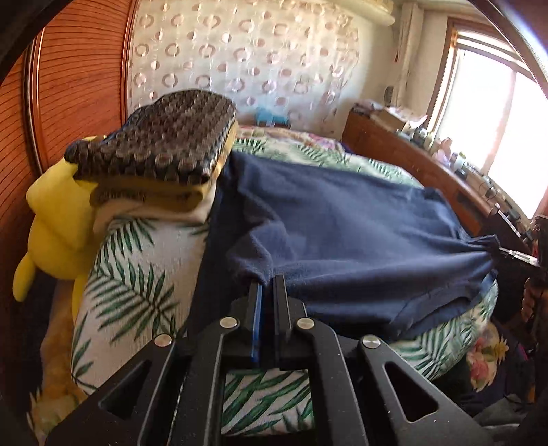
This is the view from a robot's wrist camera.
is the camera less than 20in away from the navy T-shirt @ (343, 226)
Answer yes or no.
yes
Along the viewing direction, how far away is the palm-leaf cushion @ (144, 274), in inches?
about 6.2in
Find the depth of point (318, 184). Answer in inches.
about 11.8in
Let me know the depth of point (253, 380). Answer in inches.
about 4.7in
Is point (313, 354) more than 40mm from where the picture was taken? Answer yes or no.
yes
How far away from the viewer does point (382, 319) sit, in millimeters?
about 149mm
